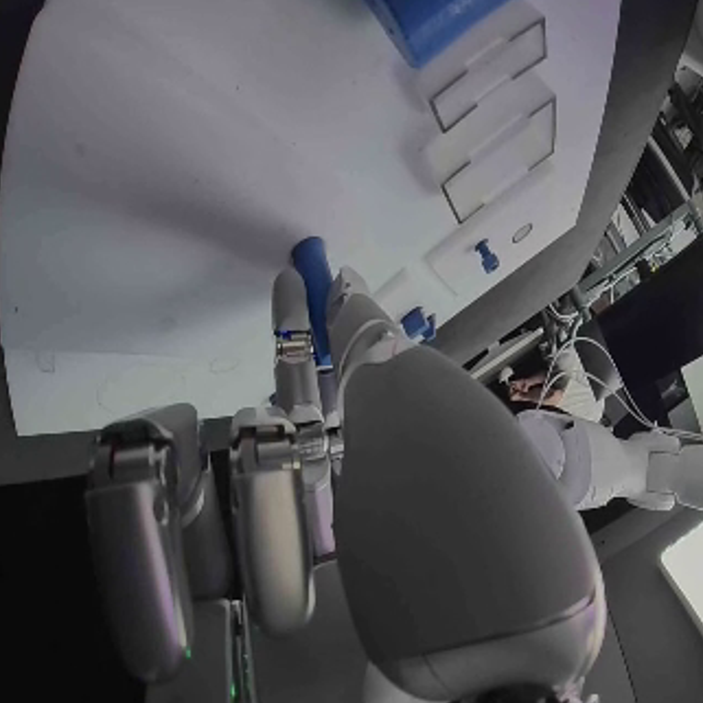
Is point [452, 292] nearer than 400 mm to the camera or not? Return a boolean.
True
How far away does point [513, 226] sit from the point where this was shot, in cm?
About 21.5 cm
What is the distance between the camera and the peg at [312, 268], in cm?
About 13.0 cm
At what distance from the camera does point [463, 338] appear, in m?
About 0.477 m
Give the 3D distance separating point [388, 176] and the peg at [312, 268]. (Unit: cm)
About 5.2 cm
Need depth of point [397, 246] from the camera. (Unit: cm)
About 18.4 cm
